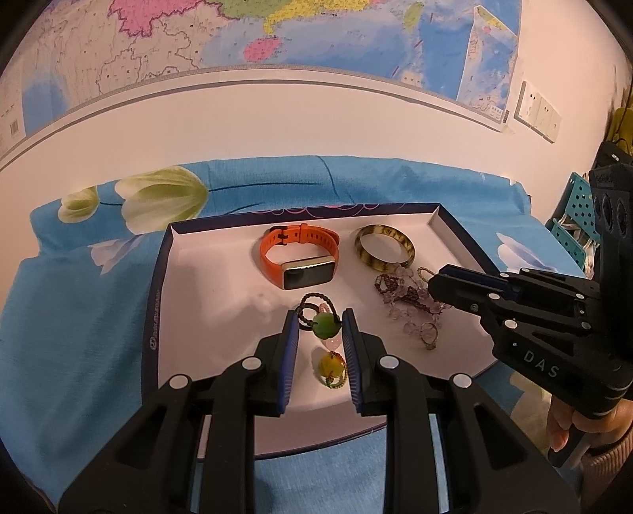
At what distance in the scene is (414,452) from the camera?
40mm

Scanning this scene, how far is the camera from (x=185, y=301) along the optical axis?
6.58 inches

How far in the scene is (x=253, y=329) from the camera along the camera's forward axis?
162mm

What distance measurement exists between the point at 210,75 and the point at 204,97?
0.03 m

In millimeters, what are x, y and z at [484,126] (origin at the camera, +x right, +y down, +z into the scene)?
(288, -223, 304)

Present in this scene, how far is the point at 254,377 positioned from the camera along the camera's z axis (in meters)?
0.07

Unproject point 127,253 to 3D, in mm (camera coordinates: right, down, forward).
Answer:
(-190, -1, 188)

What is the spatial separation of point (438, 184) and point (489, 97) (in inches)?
7.58

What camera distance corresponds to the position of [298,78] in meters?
0.21

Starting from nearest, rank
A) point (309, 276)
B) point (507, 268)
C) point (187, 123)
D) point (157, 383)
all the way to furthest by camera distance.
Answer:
point (157, 383)
point (309, 276)
point (187, 123)
point (507, 268)

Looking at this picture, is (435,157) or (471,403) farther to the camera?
(435,157)

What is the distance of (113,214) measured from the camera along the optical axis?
0.724 feet

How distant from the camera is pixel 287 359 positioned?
0.281ft

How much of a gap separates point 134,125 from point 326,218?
24.8cm

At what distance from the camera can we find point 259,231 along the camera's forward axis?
0.715 feet

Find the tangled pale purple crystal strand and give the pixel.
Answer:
(408,301)

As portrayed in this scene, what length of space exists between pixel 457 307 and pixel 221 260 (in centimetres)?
18.7
